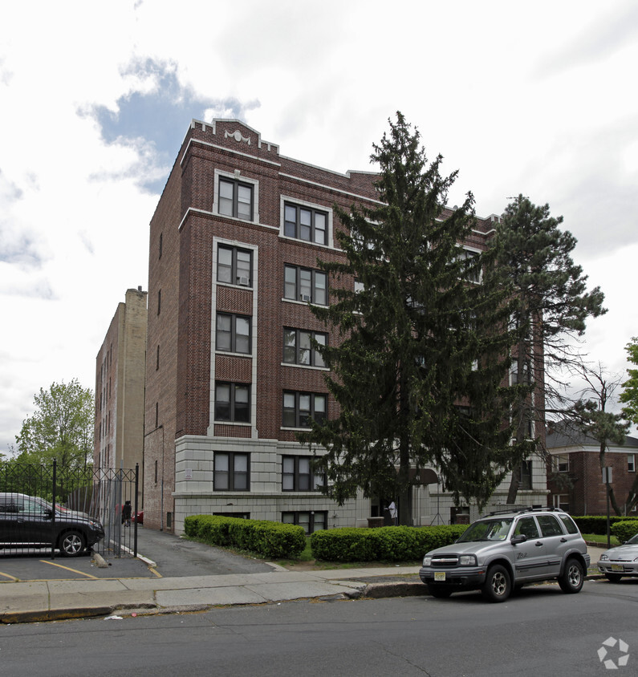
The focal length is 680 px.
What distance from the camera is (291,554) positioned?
1772 cm

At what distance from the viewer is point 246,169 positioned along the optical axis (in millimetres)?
30219

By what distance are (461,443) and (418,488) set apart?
1240 cm

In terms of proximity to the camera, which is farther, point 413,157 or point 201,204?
point 201,204

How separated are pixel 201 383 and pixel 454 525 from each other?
12471mm

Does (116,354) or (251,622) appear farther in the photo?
(116,354)

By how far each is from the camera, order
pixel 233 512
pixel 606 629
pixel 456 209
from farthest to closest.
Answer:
pixel 233 512 > pixel 456 209 > pixel 606 629

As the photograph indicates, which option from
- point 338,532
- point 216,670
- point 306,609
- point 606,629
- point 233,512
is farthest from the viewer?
point 233,512

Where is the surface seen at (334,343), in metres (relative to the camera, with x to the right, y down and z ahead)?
(0.72, 0.24, 31.75)

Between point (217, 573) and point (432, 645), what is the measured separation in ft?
26.1

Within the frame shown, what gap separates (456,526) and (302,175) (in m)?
19.2

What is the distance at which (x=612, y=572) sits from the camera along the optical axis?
15984 millimetres

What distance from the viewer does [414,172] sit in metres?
22.5

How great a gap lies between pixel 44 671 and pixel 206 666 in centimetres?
165

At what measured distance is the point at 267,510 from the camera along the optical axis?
91.5 feet

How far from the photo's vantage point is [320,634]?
9164mm

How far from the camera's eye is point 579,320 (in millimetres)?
32188

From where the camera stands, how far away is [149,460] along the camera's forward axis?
34031 millimetres

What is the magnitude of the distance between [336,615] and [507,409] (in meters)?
13.4

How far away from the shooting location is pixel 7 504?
1664 cm

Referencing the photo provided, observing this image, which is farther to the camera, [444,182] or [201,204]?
[201,204]

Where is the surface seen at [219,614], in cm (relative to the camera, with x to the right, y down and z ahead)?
(-161, 446, 1091)

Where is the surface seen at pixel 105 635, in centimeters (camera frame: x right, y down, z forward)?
(-288, 401, 911)
